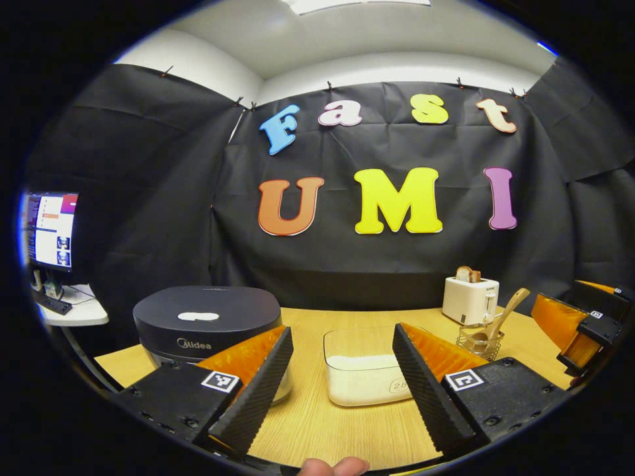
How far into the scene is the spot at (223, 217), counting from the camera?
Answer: 36.2 in.
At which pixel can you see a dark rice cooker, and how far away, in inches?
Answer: (206, 324), 6.9 in
